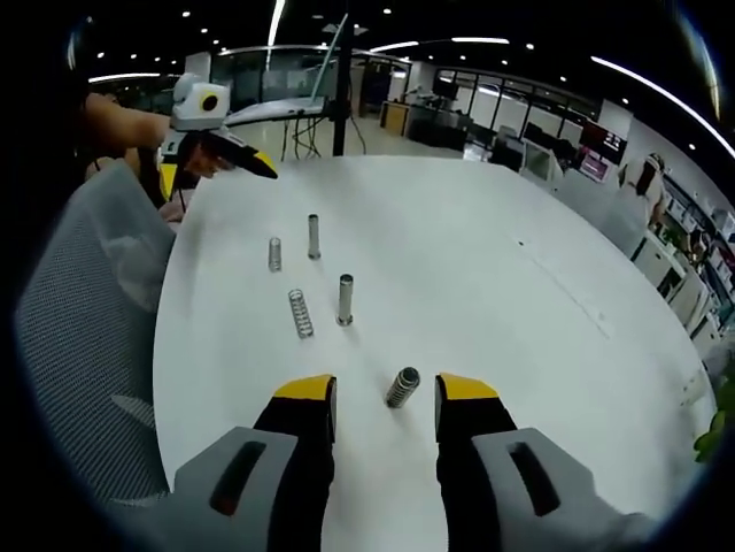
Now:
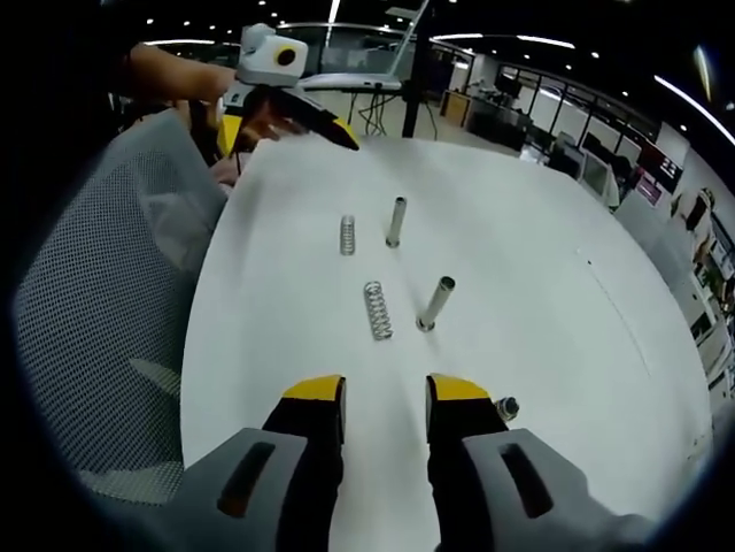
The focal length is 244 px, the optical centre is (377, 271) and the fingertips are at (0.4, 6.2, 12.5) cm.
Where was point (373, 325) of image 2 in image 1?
[299, 326]
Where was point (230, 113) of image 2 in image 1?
[167, 161]
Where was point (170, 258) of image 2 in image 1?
[132, 298]
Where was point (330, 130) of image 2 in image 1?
[252, 163]
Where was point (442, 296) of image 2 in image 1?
[345, 291]
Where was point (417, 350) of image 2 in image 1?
[337, 343]
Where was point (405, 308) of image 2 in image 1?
[327, 309]
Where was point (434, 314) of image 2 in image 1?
[347, 309]
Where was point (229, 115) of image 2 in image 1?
[166, 164]
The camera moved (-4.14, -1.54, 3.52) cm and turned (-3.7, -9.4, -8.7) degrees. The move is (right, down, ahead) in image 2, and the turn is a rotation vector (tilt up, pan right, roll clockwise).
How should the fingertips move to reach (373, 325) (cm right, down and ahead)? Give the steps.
Match in image 1: (299, 326)
Lens distortion: too large to triangulate
Estimated depth ≈ 20.1 cm
Right of the camera = (x - centre x) × depth / focal length = (373 - 377) × 20.1 / 244 = -0.3 cm
Down from the camera = (y - centre y) × depth / focal length = (325 - 271) × 20.1 / 244 = 4.4 cm
Offset = (right, down, depth) - fingertips = (-0.3, 4.4, 20.1) - (0.4, 6.2, 12.5) = (-0.7, -1.8, 7.6) cm
Between the fingers? no
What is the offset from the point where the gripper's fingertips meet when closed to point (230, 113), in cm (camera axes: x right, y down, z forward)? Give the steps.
Match in image 1: (167, 161)
Lens distortion: too large to triangulate
Estimated depth ≈ 15.7 cm
Right of the camera ≈ -13.4 cm
Down from the camera ≈ -14.5 cm
Offset = (right, down, depth) - fingertips = (-13.4, -14.5, 15.7) - (0.4, 6.2, 12.5) = (-13.8, -20.7, 3.2) cm
Between the fingers? no
